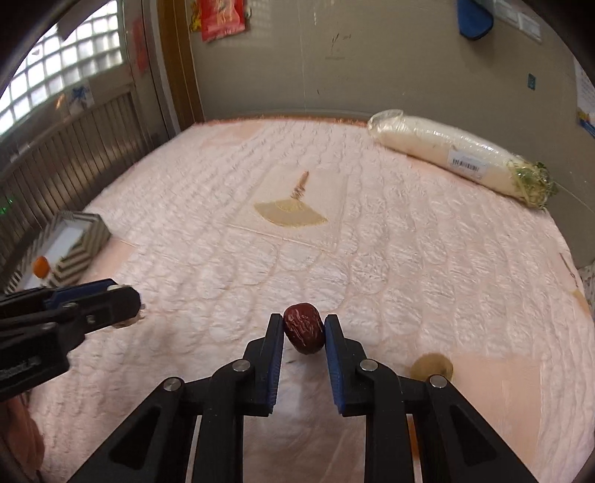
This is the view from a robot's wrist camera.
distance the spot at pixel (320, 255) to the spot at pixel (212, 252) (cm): 9
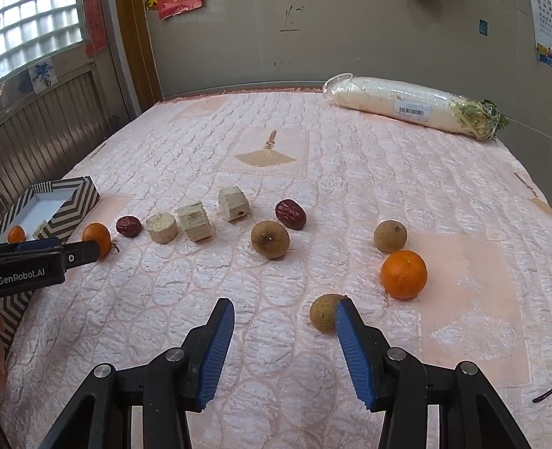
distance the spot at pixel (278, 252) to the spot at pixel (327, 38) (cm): 66
